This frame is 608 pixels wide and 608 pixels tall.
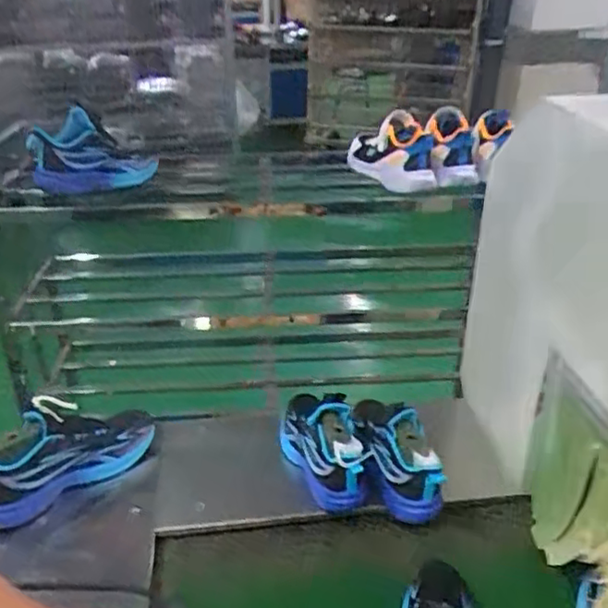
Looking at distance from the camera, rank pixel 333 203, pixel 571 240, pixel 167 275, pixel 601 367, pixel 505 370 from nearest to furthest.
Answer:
1. pixel 571 240
2. pixel 601 367
3. pixel 505 370
4. pixel 333 203
5. pixel 167 275

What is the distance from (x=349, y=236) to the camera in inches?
55.62

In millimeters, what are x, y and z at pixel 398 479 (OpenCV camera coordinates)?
(136, 252, 931)

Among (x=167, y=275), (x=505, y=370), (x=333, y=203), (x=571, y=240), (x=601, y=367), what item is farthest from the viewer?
(x=167, y=275)

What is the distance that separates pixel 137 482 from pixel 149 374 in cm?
42.8

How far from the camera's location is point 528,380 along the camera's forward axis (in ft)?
3.607

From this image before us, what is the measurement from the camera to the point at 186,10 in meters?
2.596

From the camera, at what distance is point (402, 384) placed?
1473mm

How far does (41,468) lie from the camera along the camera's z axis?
91.7 centimetres

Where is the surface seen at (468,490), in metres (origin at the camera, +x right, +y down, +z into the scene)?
(0.258, 0.292, 1.014)

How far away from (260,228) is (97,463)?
2.498ft

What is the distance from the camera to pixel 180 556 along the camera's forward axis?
902mm

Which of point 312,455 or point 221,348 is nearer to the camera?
point 312,455

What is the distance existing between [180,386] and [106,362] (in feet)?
0.580

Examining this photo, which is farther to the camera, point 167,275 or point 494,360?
point 167,275

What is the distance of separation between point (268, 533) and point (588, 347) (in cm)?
55.6

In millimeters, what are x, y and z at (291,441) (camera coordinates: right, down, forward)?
(-20, 218, 1024)

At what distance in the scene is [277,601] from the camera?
82.7cm

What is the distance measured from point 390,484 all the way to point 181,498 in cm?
35.7

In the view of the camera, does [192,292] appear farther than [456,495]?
Yes

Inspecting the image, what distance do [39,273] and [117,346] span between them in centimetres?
25.9

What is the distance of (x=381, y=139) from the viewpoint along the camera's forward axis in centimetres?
113.4

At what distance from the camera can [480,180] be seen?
1159 mm
